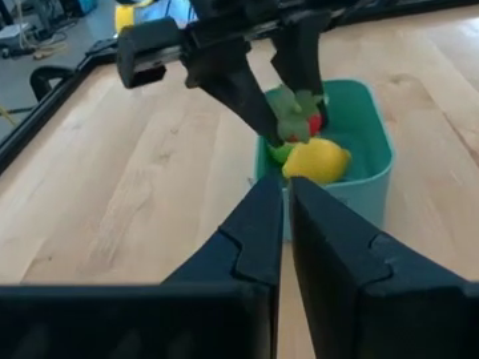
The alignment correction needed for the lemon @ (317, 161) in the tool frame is 1.7 in to the right and 3.5 in down.
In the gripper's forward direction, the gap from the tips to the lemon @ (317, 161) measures 8.4 in.
